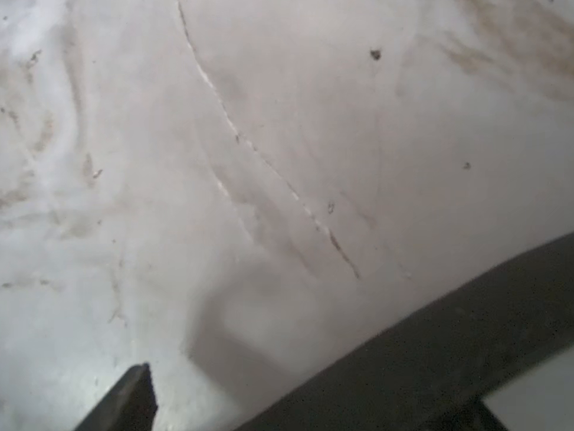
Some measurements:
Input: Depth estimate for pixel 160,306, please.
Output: 11.4 cm.
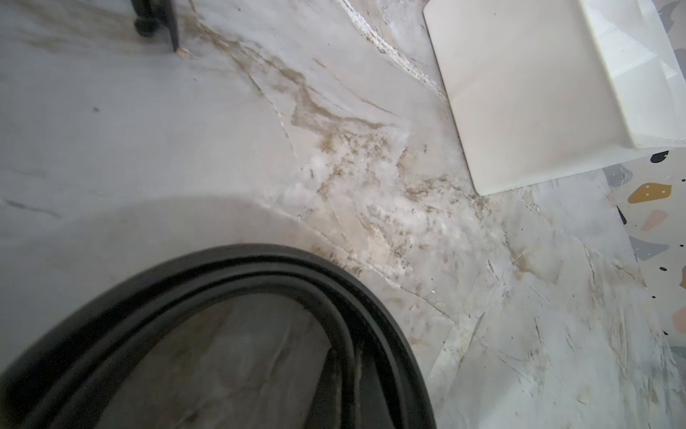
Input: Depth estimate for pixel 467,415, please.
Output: 13.6 cm.
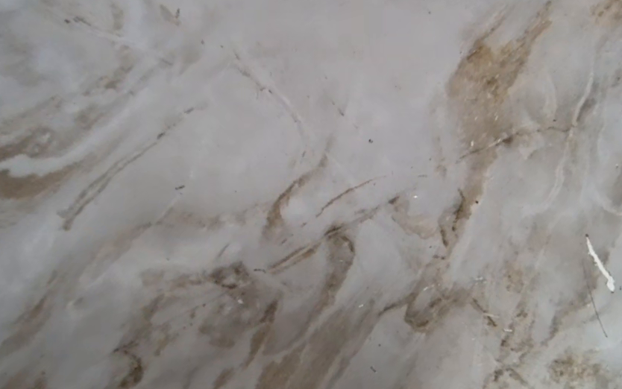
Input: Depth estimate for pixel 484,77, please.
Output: 18.1 cm.
